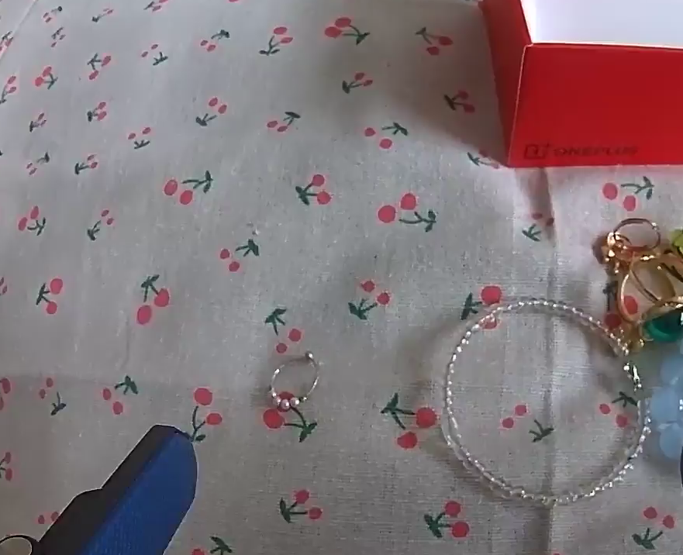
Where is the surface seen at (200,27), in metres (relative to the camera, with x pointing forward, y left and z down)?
(0.241, 0.069, -0.113)

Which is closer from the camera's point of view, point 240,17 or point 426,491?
point 426,491

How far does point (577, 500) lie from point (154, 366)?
0.452ft

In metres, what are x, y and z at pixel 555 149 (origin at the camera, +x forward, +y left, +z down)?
(0.180, -0.072, -0.043)

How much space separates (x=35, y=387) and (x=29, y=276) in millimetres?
47

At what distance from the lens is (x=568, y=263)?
0.172 metres

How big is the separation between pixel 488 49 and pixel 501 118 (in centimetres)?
4.2

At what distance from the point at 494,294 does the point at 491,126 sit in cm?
6.6

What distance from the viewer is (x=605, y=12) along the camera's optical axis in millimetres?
172

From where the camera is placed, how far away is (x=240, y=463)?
164mm

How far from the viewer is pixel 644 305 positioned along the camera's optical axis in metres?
0.163

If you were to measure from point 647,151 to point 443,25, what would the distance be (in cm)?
10.1

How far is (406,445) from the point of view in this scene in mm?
158

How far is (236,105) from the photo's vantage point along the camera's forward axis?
217 millimetres

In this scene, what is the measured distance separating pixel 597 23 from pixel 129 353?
0.198m

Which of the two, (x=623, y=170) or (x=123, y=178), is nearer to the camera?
(x=623, y=170)

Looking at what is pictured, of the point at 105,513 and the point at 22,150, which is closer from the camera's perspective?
the point at 105,513

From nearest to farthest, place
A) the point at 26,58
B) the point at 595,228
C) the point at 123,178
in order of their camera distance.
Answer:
the point at 595,228
the point at 123,178
the point at 26,58

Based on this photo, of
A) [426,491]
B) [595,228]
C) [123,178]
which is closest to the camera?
[426,491]

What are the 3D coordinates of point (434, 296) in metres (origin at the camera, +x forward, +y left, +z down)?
(0.176, -0.029, 0.006)

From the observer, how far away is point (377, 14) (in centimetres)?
22.5

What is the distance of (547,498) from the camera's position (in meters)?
0.142

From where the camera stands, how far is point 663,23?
0.168 meters
